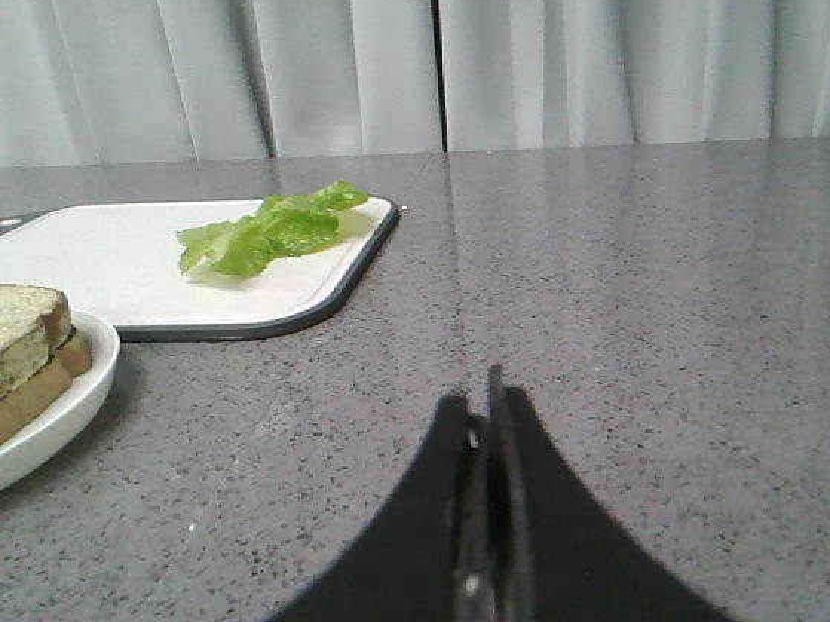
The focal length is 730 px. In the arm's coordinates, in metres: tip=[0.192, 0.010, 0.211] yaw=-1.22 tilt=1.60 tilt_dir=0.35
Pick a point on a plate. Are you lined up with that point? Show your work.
Plate: pixel (31, 447)
Going straight down, the gripper lands: below the image
Error right in the image ≈ -0.181 m
Error up in the image ≈ 0.141 m
Image right, in the arm's axes = (cos(yaw), sin(yaw)) = (cos(-1.22), sin(-1.22)) = (0.344, -0.939)
Image up, in the arm's axes = (-sin(yaw), cos(yaw)) = (0.939, 0.344)
Move = error right · image right + error up · image up = -0.181 · (0.344, -0.939) + 0.141 · (0.939, 0.344) = (0.070, 0.218) m
Target = tip + move = (0.192, 0.010) + (0.070, 0.218) = (0.262, 0.228) m
Distance to move = √(0.070² + 0.218²) = 0.229 m
Lined up (within 0.02 m)? 0.229 ≥ 0.02, so no
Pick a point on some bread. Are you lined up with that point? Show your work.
Bread: pixel (45, 351)
Going straight down, the gripper lands: below the image
Error right in the image ≈ -0.206 m
Error up in the image ≈ 0.200 m
Image right, in the arm's axes = (cos(yaw), sin(yaw)) = (cos(-1.22), sin(-1.22)) = (0.344, -0.939)
Image up, in the arm's axes = (-sin(yaw), cos(yaw)) = (0.939, 0.344)
Move = error right · image right + error up · image up = -0.206 · (0.344, -0.939) + 0.200 · (0.939, 0.344) = (0.117, 0.262) m
Target = tip + move = (0.192, 0.010) + (0.117, 0.262) = (0.309, 0.272) m
Distance to move = √(0.117² + 0.262²) = 0.287 m
Lined up (within 0.02 m)? 0.287 ≥ 0.02, so no
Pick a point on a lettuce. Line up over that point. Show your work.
Lettuce: pixel (285, 227)
Going straight down, the gripper lands: below the image
Error right in the image ≈ -0.142 m
Error up in the image ≈ 0.385 m
Image right, in the arm's axes = (cos(yaw), sin(yaw)) = (cos(-1.22), sin(-1.22)) = (0.344, -0.939)
Image up, in the arm's axes = (-sin(yaw), cos(yaw)) = (0.939, 0.344)
Move = error right · image right + error up · image up = -0.142 · (0.344, -0.939) + 0.385 · (0.939, 0.344) = (0.313, 0.266) m
Target = tip + move = (0.192, 0.010) + (0.313, 0.266) = (0.505, 0.276) m
Distance to move = √(0.313² + 0.266²) = 0.411 m
Lined up before moving (within 0.02 m)? 0.411 ≥ 0.02, so no
